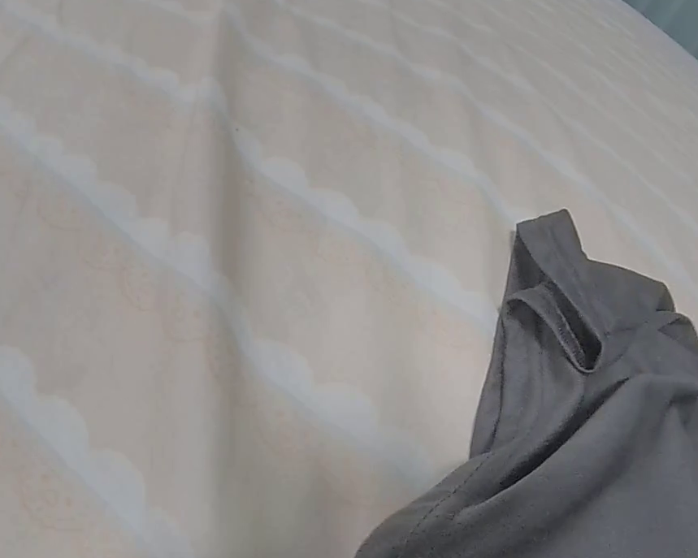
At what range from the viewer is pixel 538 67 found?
367 mm

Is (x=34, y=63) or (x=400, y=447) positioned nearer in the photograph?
(x=400, y=447)

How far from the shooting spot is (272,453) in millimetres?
133

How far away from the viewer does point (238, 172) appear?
0.195 meters

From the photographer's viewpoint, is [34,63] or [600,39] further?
[600,39]

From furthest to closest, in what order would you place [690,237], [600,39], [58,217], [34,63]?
1. [600,39]
2. [690,237]
3. [34,63]
4. [58,217]

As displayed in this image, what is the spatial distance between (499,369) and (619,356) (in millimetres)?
55

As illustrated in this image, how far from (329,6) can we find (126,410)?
0.335 metres

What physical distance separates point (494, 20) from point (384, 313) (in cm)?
39.8

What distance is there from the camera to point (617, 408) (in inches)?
5.70

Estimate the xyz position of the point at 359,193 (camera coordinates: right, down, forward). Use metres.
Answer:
(0.005, -0.042, 0.208)

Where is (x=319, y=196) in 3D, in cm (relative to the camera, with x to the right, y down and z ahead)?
(-1.4, -3.9, 20.1)

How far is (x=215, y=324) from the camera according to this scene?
0.151 m

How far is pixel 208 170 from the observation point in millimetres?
189

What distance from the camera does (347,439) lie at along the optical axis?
5.59 inches

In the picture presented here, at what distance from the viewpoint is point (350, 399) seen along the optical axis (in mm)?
151

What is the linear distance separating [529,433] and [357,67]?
0.247 m

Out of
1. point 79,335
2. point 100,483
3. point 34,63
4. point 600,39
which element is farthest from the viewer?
point 600,39

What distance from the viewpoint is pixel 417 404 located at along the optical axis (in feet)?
0.508

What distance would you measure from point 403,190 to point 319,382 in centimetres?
11.3

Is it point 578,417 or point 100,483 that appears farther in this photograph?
point 578,417

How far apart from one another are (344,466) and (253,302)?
2.81 inches

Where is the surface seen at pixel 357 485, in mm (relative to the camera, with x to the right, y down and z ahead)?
(3, 70, 133)
